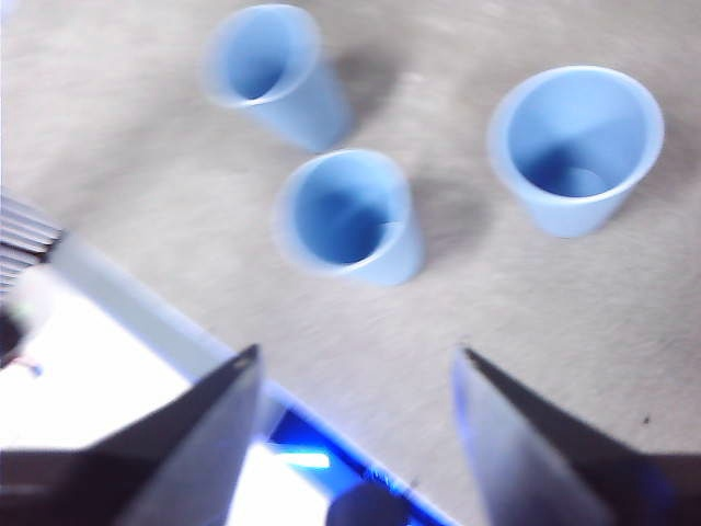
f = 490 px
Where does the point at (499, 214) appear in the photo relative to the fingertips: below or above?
The point at (499, 214) appears above the fingertips in the photo.
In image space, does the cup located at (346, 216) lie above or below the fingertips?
The cup located at (346, 216) appears above the fingertips in the frame.
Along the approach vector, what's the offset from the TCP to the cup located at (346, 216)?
It's 25.8 cm.
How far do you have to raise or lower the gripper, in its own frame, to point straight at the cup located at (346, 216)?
The gripper should go 3.4 cm down.
